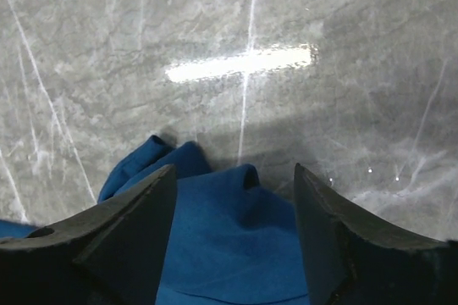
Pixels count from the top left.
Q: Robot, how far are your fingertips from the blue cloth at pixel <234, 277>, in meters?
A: 0.095 m
